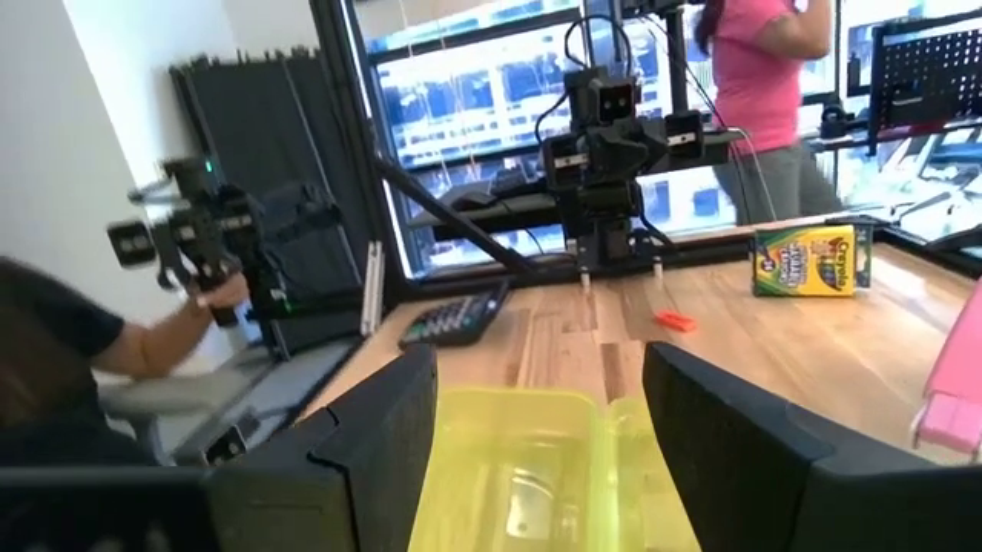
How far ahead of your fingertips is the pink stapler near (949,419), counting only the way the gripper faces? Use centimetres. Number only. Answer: 15.0
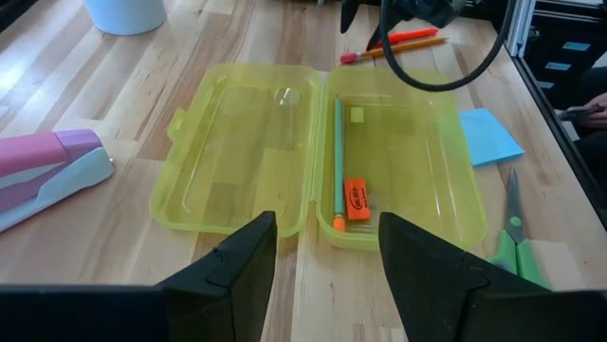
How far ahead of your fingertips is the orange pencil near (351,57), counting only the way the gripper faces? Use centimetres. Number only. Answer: 36.5
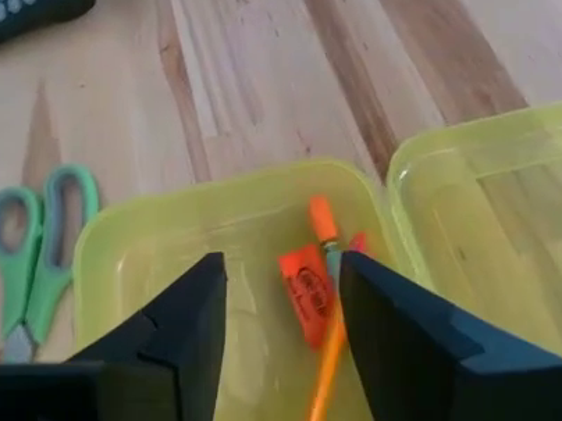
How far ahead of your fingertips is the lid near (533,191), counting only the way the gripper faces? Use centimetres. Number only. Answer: 11.2
